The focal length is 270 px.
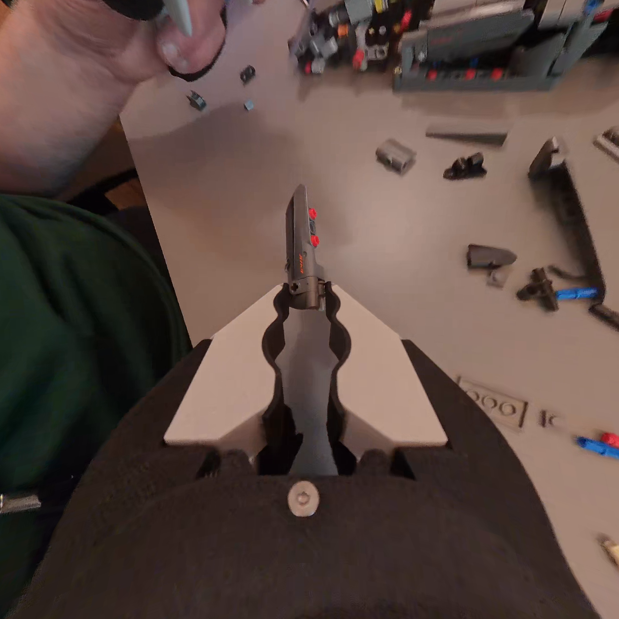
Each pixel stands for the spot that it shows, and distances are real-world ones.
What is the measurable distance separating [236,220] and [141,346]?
122 millimetres

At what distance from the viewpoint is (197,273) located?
217 mm

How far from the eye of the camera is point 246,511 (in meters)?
0.05

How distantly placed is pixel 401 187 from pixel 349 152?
53 millimetres

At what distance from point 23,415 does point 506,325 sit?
26.0 cm

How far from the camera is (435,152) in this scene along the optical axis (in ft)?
0.61

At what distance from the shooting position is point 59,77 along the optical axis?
0.682 ft

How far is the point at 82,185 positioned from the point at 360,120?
413 millimetres

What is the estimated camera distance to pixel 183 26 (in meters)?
0.14

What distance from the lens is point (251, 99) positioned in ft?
0.83

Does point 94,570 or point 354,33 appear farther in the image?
point 354,33

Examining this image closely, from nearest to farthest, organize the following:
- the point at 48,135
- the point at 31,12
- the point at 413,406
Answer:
the point at 413,406 → the point at 31,12 → the point at 48,135

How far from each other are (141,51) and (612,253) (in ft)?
1.06

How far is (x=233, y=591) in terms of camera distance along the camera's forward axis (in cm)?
3.9

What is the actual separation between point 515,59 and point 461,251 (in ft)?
0.42

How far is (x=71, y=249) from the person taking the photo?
20.0 cm

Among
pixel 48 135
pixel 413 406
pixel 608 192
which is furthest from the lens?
pixel 48 135

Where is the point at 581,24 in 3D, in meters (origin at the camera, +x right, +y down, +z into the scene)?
(0.143, -0.149, 0.144)

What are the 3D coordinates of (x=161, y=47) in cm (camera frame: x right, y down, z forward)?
(-9.6, -16.9, 17.5)

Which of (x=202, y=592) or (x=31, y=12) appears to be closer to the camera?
(x=202, y=592)

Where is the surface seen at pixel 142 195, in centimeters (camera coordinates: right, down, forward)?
(-40.6, -27.5, 65.3)

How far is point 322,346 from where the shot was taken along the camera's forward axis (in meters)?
0.17

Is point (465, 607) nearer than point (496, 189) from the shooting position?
Yes
